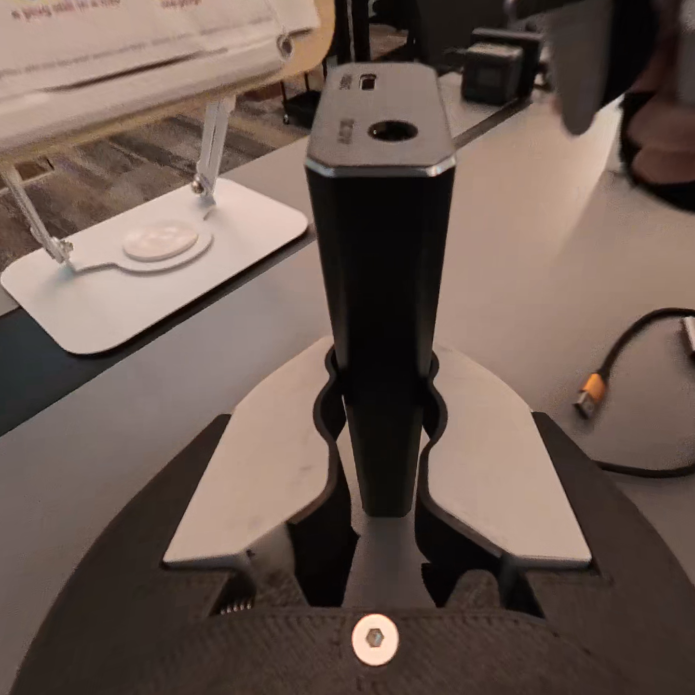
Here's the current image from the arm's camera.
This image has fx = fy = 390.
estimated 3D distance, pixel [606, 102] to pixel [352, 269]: 0.17 meters
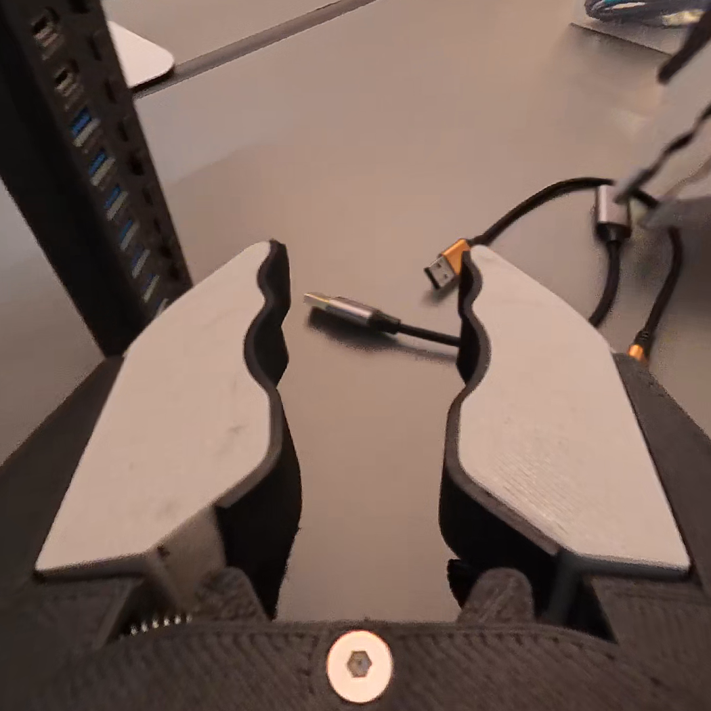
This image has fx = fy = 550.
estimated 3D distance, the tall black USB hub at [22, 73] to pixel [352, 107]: 0.27 meters
